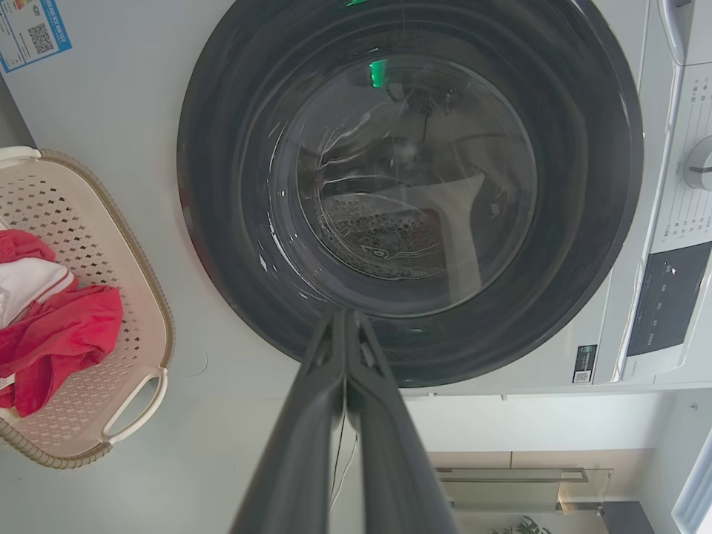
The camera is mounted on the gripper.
For the spot at pixel [694, 251] and the spot at pixel [565, 24], which is farther from the camera?
[A] the spot at pixel [694, 251]
[B] the spot at pixel [565, 24]
A
For the spot at pixel [141, 237] and the spot at pixel [300, 26], which is farther from the camera?
[A] the spot at pixel [300, 26]
[B] the spot at pixel [141, 237]
B
So how far away from us is the spot at pixel [345, 78] in this picture?
[A] 23.4 cm
[B] 59.6 cm
[C] 14.6 cm
[D] 37.3 cm
D
please estimate depth for the spot at pixel [158, 81]
[A] 153.5 cm
[B] 18.1 cm
[C] 36.9 cm
[D] 75.2 cm
C
Where along the depth axis is the spot at pixel [605, 255], counting from the camera?
[A] 23.5 cm
[B] 51.4 cm
[C] 34.8 cm
C
